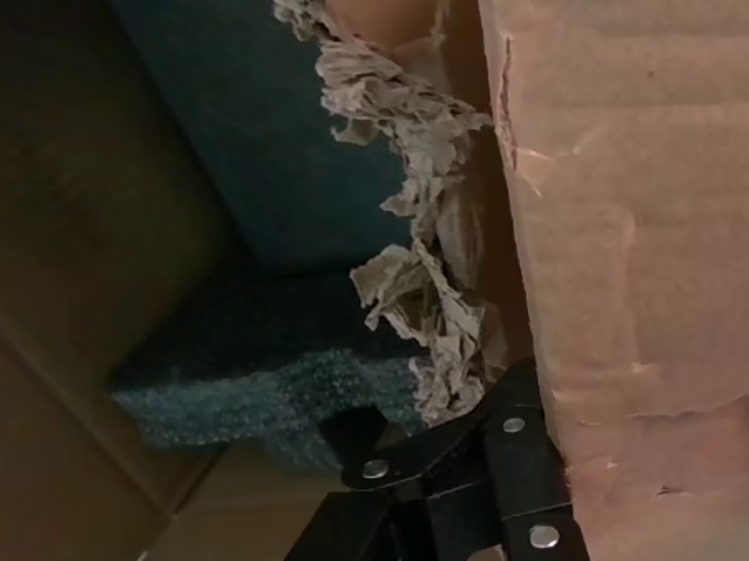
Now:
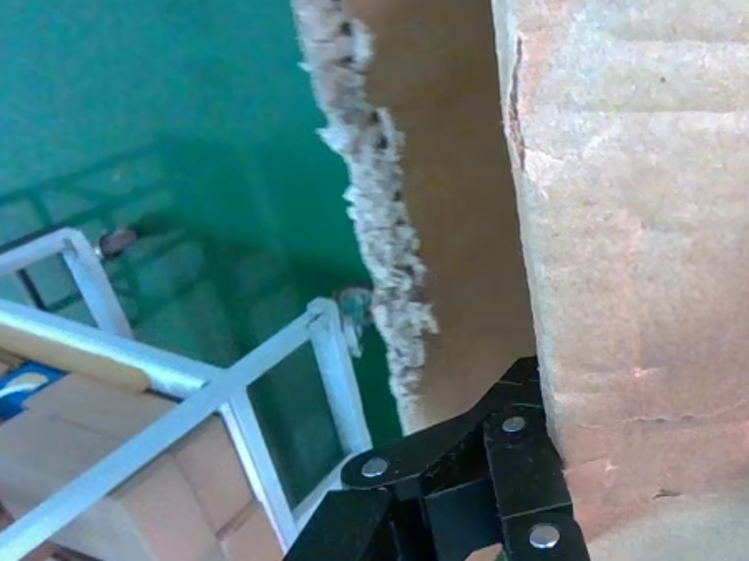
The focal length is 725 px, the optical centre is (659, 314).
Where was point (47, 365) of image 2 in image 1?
out of view
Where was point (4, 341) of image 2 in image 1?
out of view
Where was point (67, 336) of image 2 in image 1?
out of view
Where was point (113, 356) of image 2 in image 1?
out of view
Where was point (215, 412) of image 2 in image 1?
out of view
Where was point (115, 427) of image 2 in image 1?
out of view
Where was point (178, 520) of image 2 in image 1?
out of view
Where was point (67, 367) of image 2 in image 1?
out of view
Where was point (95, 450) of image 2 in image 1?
out of view
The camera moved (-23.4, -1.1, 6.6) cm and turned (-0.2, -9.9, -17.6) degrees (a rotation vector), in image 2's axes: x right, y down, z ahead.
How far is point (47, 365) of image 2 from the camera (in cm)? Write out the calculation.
Match in image 1: out of view, so can't triangulate
Depth by eye ≈ 126.2 cm
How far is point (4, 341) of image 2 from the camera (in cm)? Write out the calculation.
Match in image 1: out of view, so can't triangulate
Depth by eye ≈ 127.3 cm
